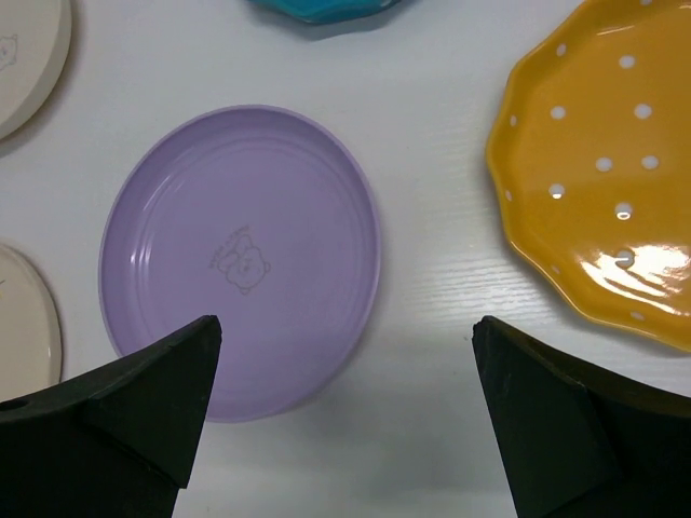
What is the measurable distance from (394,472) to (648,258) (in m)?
0.177

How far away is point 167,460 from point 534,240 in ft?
0.647

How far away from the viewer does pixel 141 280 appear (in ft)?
0.978

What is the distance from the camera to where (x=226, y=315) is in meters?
0.281

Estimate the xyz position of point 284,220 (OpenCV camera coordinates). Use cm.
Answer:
(-4.5, -2.9, 27.9)

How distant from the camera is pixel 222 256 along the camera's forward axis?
0.945 feet

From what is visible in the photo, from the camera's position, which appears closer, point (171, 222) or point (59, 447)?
point (59, 447)

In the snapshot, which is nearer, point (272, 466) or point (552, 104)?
point (552, 104)

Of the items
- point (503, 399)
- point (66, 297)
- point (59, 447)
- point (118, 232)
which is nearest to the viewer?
point (59, 447)

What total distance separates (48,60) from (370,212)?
306 mm

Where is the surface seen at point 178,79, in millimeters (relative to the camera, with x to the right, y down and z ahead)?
(-135, -143, 326)

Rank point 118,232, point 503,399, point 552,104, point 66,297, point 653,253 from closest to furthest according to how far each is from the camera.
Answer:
1. point 503,399
2. point 653,253
3. point 552,104
4. point 118,232
5. point 66,297

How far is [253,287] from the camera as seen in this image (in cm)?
27.9

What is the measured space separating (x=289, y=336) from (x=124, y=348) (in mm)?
114

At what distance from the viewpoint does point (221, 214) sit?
29.2 cm

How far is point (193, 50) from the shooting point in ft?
1.067

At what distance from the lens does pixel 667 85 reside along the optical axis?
22.1 cm

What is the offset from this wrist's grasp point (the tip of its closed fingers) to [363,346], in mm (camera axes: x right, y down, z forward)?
(9, 28, 107)

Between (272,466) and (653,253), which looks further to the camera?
(272,466)

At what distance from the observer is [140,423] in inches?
3.64

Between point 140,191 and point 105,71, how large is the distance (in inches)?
5.24

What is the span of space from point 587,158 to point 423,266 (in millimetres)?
106

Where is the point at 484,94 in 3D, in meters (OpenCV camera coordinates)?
(0.079, -0.103, 0.257)

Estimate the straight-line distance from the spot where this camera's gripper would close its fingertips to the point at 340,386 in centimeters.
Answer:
11.9

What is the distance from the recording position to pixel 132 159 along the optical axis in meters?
0.328

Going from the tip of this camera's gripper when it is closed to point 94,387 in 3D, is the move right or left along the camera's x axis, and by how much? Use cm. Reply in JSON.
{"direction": "left", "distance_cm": 4.9}

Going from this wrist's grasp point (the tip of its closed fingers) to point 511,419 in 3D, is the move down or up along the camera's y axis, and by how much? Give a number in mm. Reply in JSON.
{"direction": "down", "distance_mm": 21}
